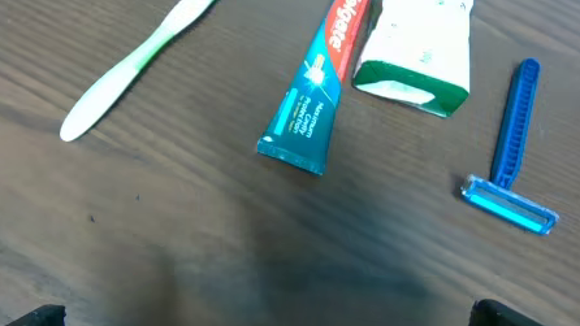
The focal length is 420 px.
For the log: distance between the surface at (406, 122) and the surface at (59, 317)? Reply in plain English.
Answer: 7.5 inches
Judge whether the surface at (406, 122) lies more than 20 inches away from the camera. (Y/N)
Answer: N
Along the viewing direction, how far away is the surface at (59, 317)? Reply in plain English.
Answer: Estimated at 3.5 inches.
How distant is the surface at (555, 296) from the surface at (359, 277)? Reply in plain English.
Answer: approx 3.6 inches
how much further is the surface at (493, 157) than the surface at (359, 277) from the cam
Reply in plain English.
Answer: It's 1.8 inches farther away.
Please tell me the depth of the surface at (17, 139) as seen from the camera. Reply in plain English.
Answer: It's 7.4 inches away.
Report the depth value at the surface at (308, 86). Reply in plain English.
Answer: Somewhere near 8.5 inches.
